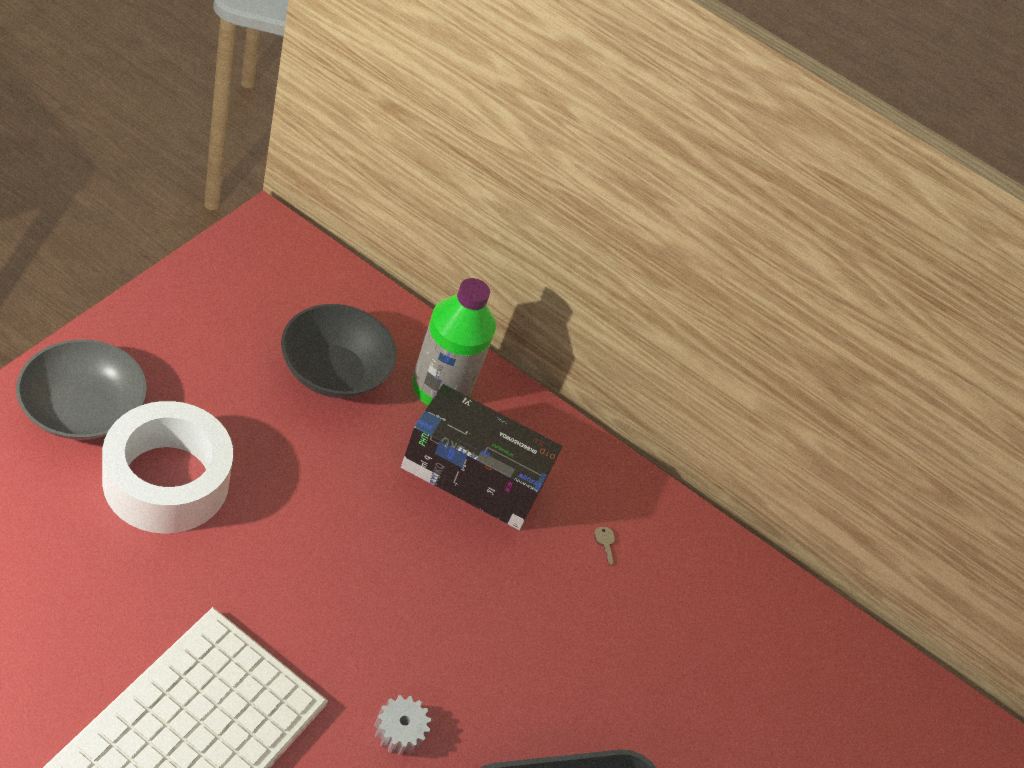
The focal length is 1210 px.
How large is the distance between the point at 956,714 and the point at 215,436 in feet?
2.518

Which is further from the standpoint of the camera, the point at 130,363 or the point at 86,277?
the point at 86,277

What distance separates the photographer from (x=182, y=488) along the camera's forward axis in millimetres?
1068

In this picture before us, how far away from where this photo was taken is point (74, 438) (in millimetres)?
1097

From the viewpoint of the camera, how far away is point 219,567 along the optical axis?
108.4 cm

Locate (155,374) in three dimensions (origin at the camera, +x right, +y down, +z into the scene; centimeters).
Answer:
(-35.3, -0.9, 119.4)

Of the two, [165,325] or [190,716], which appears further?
[165,325]

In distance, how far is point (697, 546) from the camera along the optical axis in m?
1.235

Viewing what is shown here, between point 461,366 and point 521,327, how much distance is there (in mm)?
122

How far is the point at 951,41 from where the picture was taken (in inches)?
135.93

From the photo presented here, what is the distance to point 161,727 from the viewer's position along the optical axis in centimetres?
96.9

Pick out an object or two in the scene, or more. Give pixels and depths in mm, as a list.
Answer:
- gear (402,725): 1016 mm
- key (605,541): 1205 mm

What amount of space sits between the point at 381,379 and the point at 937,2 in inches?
116.65

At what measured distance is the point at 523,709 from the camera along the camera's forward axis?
107.5 cm

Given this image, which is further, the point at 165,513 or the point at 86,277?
the point at 86,277

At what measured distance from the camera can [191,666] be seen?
100.6cm

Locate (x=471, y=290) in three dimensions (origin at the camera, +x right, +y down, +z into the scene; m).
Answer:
(-0.039, -0.090, 1.162)

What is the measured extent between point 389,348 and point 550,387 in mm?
192
